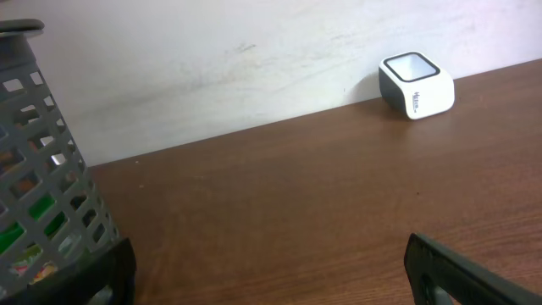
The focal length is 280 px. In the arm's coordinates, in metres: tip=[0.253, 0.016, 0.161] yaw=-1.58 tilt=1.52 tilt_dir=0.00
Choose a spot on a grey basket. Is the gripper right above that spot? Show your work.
Grey basket: at (44, 170)
Going straight down, the gripper lands: below the picture
Gap right in the picture: about -0.199 m
Gap up in the picture: about 0.128 m
Picture right, in the arm's axes = (cos(yaw), sin(yaw)) = (cos(-1.58), sin(-1.58)) = (-0.009, -1.000)
Picture up, in the arm's axes = (-sin(yaw), cos(yaw)) = (1.000, -0.009)
Move = gap right * picture right + gap up * picture up = -0.199 * (-0.009, -1.000) + 0.128 * (1.000, -0.009) = (0.130, 0.198) m
Target = tip + move = (0.253, 0.016) + (0.130, 0.198) = (0.383, 0.214) m
Length of the move = sqrt(0.130^2 + 0.198^2) = 0.237 m
Lined up (within 0.02 m)? 0.237 >= 0.02, so no
